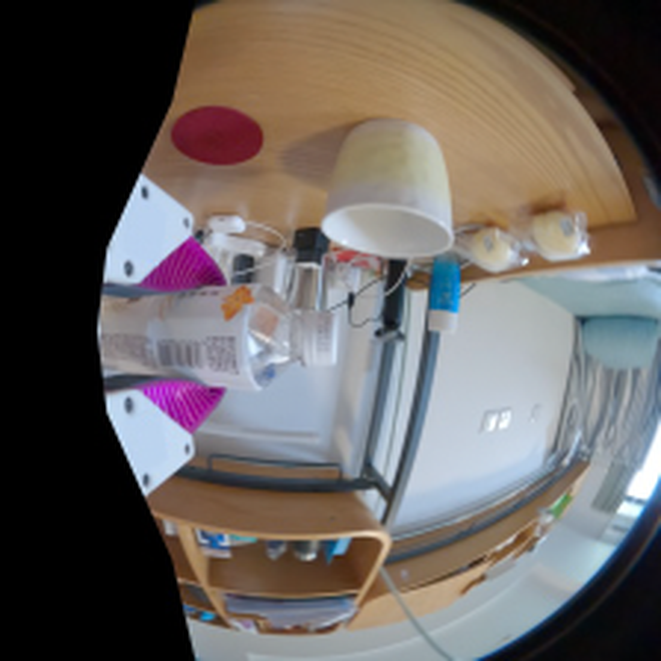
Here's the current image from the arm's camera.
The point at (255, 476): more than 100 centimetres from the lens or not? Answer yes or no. no
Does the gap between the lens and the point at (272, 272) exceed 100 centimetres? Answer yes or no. no
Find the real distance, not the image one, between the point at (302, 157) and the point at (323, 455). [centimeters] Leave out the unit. 78.3
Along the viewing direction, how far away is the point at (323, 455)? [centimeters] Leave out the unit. 75.5
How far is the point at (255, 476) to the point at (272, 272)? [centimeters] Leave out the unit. 53.8
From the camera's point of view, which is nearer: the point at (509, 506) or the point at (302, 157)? point at (302, 157)
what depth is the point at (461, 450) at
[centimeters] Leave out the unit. 91.7
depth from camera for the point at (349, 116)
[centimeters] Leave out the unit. 15.7
